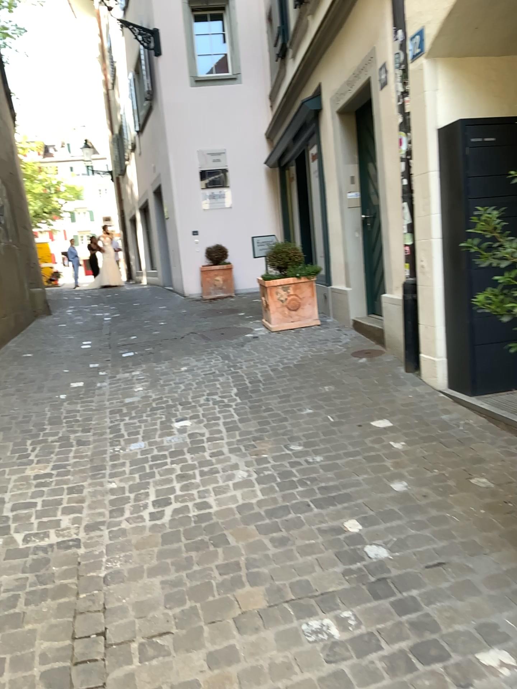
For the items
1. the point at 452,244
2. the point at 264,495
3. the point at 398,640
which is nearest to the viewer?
the point at 398,640

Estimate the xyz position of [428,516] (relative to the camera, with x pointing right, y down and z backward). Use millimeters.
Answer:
(711, 735, -2426)

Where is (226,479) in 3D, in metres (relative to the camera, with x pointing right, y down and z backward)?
(-0.17, 0.70, -2.94)

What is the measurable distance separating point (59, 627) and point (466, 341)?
9.44 feet

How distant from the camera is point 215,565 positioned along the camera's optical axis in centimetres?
224

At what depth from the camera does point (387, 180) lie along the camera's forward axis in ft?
13.9

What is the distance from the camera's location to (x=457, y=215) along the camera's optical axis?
142 inches

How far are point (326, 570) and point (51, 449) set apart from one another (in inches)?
80.2

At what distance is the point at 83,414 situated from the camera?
4113 millimetres

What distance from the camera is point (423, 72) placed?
3.71 metres

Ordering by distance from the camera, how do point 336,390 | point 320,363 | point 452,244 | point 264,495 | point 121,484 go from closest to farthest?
1. point 264,495
2. point 121,484
3. point 452,244
4. point 336,390
5. point 320,363

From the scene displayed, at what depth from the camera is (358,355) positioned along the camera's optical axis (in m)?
4.83

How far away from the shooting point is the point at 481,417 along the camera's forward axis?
337cm

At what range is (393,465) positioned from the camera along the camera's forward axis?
2914mm

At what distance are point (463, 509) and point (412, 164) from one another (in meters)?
2.45

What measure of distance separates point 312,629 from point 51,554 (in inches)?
46.2

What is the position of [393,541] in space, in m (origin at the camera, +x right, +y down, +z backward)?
(0.53, 0.79, -2.28)

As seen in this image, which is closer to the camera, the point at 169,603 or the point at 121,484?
the point at 169,603

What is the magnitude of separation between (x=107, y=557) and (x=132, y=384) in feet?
8.26

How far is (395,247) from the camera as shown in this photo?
4348mm

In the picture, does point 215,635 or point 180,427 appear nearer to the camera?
point 215,635

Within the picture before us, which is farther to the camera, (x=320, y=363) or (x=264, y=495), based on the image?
(x=320, y=363)

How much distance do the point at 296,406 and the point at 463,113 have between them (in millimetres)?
2167
